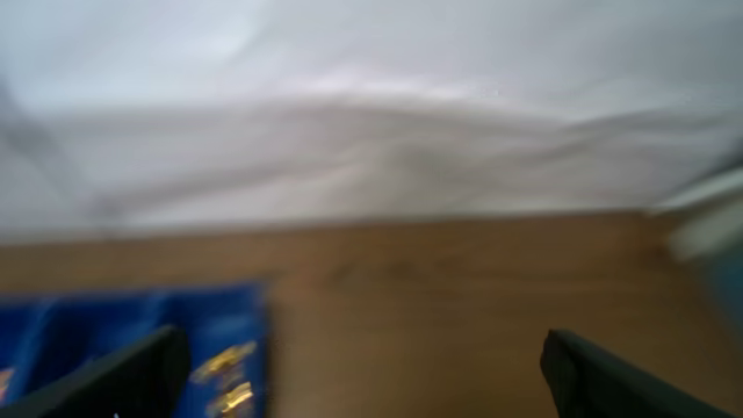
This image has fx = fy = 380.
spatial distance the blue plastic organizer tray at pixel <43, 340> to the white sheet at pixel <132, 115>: 21.3 centimeters.
